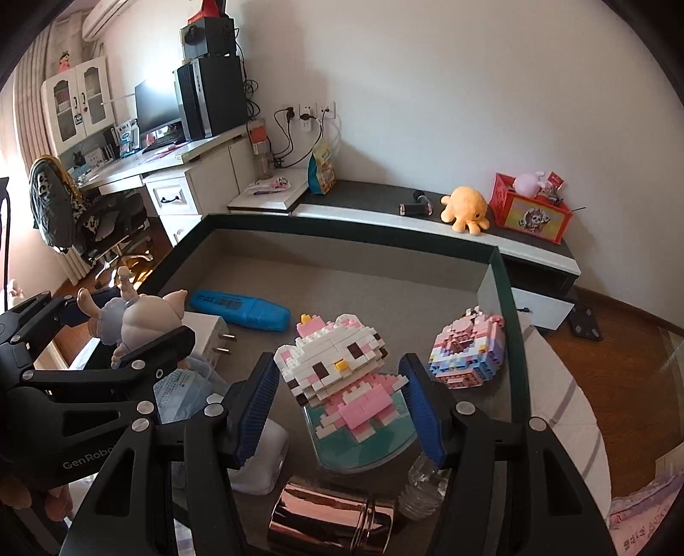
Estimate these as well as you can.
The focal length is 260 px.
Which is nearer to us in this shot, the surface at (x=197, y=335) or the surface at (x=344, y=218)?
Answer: surface at (x=197, y=335)
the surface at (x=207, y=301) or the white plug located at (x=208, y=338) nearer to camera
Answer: white plug located at (x=208, y=338)
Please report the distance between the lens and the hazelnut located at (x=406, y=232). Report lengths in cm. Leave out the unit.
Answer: No hazelnut in view
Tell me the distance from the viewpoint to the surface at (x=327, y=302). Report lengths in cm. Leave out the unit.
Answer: 22.6
